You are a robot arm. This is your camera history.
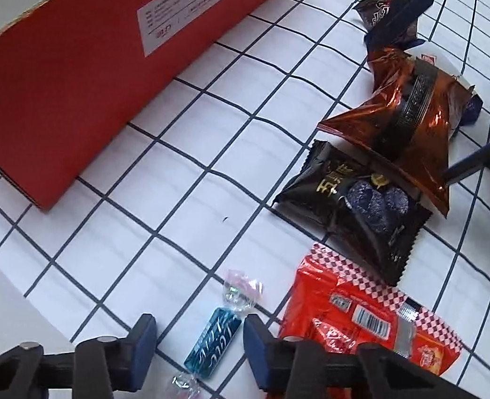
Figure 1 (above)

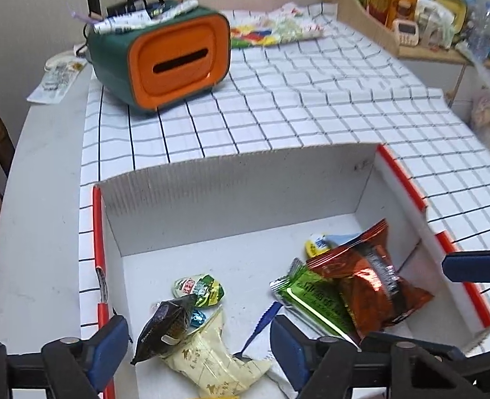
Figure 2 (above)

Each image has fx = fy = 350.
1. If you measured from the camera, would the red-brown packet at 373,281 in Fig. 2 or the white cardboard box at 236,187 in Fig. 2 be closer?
red-brown packet
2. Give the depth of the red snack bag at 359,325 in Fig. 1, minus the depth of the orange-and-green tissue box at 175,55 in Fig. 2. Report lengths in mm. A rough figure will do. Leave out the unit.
-342
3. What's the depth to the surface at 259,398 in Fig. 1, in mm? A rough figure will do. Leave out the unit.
149
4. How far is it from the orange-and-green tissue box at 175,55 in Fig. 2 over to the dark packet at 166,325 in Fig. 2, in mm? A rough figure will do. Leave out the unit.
395
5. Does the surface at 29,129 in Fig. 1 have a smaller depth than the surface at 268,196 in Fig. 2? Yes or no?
Yes.
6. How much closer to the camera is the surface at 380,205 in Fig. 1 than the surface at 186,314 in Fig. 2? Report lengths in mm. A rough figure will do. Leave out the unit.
83
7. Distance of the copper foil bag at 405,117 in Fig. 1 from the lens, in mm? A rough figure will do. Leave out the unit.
172
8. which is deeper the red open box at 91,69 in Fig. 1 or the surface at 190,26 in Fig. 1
surface at 190,26 in Fig. 1
